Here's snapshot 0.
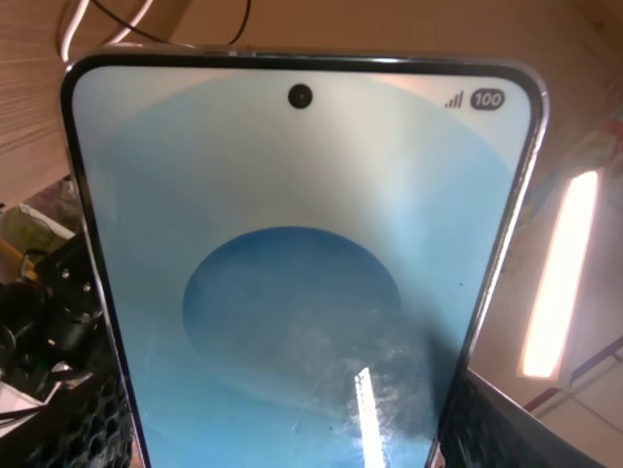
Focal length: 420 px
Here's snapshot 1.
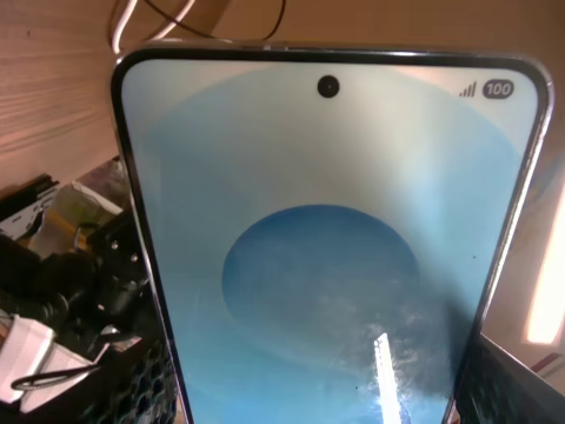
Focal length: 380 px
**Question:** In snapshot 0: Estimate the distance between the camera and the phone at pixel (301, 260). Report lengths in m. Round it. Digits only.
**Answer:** 0.07

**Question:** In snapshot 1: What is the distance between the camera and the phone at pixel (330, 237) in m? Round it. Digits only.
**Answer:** 0.07

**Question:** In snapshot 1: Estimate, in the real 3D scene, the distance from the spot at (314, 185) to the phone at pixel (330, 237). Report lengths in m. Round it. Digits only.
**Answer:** 0.01

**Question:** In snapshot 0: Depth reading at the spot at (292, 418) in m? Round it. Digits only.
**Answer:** 0.09

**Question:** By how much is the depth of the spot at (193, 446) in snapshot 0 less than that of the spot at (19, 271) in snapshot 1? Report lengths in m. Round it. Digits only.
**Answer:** 0.40

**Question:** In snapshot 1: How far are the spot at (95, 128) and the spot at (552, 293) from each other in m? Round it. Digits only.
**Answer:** 1.93

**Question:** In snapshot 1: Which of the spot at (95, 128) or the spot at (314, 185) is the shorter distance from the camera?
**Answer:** spot at (314, 185)

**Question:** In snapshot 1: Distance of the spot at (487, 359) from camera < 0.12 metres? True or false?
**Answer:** true

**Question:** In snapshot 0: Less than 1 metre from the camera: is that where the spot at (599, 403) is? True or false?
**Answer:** false

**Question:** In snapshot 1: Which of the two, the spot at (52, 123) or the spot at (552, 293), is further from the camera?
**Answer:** spot at (552, 293)

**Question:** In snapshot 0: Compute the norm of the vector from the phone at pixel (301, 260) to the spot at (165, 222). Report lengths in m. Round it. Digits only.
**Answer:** 0.02

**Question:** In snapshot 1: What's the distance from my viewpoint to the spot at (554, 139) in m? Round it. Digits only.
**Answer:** 0.80

